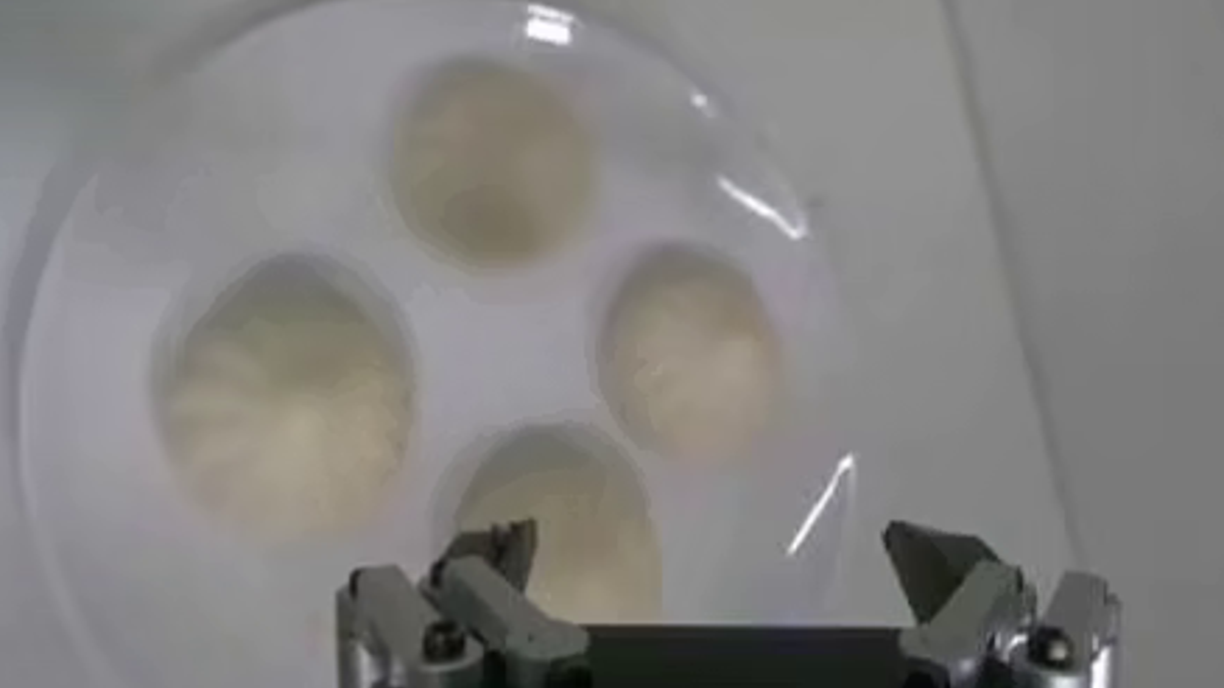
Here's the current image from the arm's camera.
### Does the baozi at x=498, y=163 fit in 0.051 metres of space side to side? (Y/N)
N.

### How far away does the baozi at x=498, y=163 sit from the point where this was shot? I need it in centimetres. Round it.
37 centimetres.

